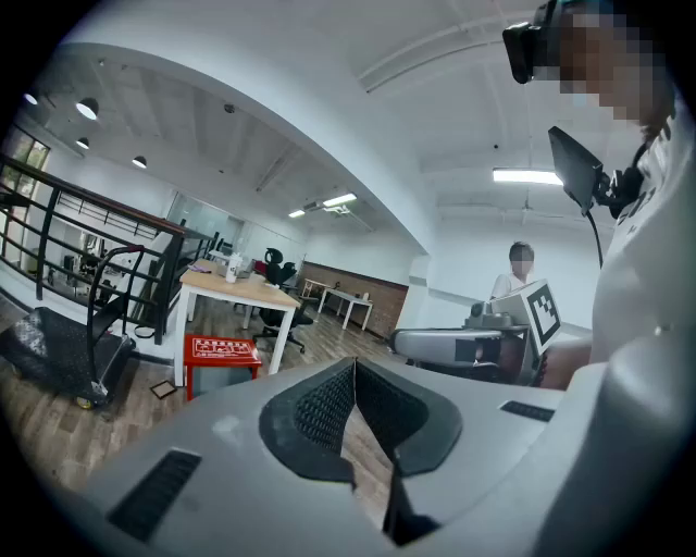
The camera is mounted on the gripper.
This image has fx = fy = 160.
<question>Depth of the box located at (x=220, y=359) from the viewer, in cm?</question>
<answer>56.3 cm</answer>
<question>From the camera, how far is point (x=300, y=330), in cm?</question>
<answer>276.6 cm</answer>
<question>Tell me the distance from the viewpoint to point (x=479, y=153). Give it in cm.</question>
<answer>170.8 cm</answer>
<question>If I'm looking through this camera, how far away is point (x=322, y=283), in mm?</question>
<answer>5732 mm</answer>
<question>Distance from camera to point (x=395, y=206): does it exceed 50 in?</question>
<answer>yes</answer>
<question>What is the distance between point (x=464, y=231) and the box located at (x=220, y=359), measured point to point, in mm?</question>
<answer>4026 mm</answer>
